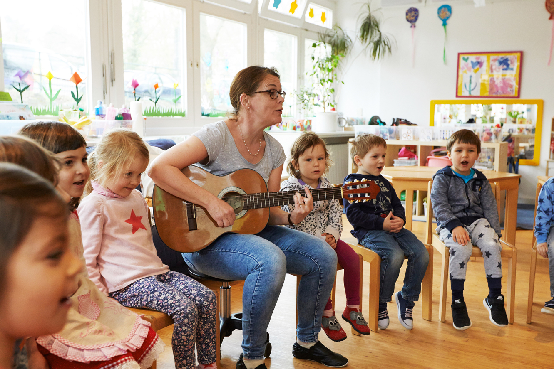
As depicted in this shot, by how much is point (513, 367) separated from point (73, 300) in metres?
1.61

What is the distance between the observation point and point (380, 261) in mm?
2159

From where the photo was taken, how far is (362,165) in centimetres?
236

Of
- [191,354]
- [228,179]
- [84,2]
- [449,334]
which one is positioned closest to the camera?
[191,354]

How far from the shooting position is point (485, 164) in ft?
13.9

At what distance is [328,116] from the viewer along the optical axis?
549cm

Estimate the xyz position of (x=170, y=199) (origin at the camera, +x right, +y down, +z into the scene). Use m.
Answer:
(-0.38, 0.05, 1.72)

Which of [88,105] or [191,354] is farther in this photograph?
[88,105]

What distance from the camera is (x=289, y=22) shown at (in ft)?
18.5

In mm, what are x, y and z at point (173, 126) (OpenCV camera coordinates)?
(-883, -491, 4173)

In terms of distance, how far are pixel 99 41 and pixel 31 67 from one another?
0.55 meters

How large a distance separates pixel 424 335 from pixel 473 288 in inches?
31.3

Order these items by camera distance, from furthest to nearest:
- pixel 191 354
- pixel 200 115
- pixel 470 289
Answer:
1. pixel 200 115
2. pixel 470 289
3. pixel 191 354

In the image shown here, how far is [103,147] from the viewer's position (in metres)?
1.53

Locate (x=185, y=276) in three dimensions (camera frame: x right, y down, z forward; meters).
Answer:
(-0.30, 0.30, 1.57)

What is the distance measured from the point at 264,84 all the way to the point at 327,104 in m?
4.67

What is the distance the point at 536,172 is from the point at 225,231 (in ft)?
17.7

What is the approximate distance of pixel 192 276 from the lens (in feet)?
6.10

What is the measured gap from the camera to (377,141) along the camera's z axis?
7.56ft

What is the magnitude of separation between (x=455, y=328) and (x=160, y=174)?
4.96 ft

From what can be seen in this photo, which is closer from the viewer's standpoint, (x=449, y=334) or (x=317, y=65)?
(x=449, y=334)

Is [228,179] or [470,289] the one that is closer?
[228,179]

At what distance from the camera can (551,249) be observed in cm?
228
